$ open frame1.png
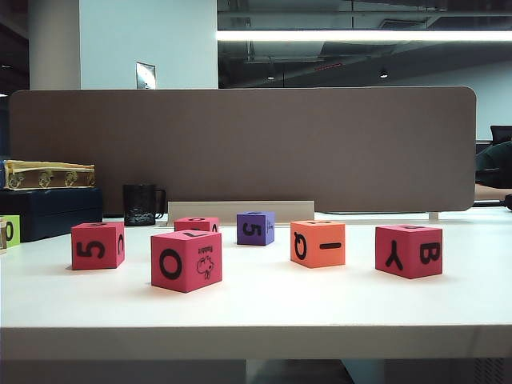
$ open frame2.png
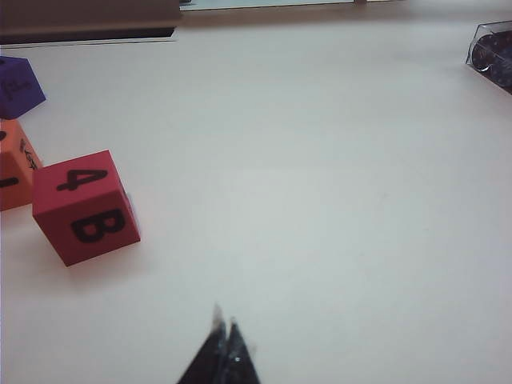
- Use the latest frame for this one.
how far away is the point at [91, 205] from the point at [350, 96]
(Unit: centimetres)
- 29.8 cm.
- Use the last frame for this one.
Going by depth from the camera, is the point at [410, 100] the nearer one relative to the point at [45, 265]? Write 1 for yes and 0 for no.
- 0
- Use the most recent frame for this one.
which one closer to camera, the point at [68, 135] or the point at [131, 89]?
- The point at [68, 135].
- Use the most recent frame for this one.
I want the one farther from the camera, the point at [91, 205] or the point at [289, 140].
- The point at [289, 140].
